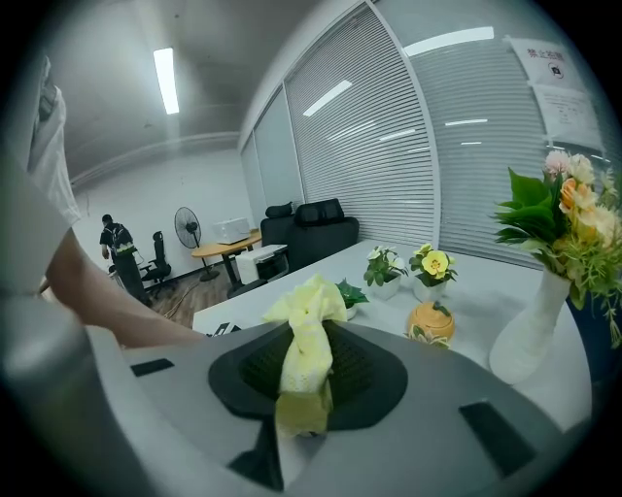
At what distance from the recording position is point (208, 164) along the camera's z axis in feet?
8.650

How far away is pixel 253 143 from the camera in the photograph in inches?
83.44

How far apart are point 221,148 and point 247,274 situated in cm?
332.6

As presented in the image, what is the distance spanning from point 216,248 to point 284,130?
154.1 cm

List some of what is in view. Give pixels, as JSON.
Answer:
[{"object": "yellow cloth", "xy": [305, 340]}]

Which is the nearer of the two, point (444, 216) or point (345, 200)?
point (444, 216)

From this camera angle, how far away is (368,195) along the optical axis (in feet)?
2.823

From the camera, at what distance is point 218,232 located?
1.666m

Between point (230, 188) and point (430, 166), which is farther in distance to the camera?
point (230, 188)

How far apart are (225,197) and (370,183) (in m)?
3.227

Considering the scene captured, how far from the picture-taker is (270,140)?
1639 mm

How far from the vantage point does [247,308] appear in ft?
1.488

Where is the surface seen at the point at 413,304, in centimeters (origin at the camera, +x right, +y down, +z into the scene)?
(28.6, 15.5, 33.9)

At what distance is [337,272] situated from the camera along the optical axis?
1.966 ft

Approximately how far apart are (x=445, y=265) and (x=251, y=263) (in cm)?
111.2

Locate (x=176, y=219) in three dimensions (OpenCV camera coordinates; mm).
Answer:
(-2590, -548, 2258)

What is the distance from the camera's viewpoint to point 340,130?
2.759 ft

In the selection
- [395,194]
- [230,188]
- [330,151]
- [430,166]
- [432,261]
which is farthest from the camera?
[230,188]
